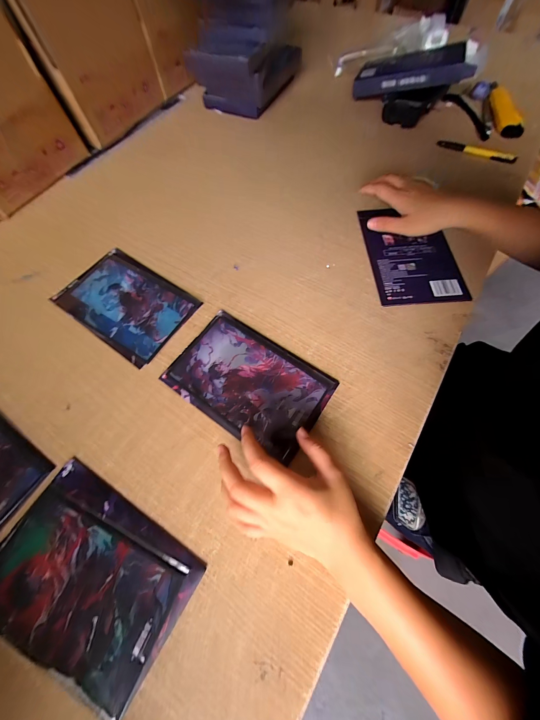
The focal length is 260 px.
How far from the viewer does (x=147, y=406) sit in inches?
12.19

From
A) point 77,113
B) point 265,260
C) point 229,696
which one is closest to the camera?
point 229,696

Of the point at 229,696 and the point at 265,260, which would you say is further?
the point at 265,260

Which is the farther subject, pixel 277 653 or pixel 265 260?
pixel 265 260

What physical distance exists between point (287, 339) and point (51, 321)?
1.082ft

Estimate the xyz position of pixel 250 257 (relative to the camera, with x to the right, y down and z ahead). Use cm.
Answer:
(-3.0, -15.9, 39.7)

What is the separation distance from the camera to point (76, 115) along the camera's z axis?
18.67 inches

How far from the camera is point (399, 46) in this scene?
572 millimetres

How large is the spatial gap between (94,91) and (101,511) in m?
0.704

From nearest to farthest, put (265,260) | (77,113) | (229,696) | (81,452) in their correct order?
(229,696), (81,452), (265,260), (77,113)

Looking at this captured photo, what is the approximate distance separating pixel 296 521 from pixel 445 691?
0.527 ft

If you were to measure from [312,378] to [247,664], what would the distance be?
0.263 metres

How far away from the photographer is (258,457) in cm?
21.8

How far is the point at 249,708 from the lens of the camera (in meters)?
0.208

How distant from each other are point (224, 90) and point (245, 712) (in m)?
0.883

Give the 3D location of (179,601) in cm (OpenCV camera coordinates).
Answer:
(-8.2, 21.9, 23.3)

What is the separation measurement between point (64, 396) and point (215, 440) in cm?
20.0

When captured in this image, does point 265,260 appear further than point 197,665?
Yes

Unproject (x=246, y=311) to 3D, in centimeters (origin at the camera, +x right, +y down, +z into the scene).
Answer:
(-3.3, -6.8, 35.7)

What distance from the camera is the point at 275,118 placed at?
0.587 meters

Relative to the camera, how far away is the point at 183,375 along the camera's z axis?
0.314 m

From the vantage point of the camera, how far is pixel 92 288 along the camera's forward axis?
37.5cm

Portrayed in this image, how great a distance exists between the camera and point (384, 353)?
32.7cm
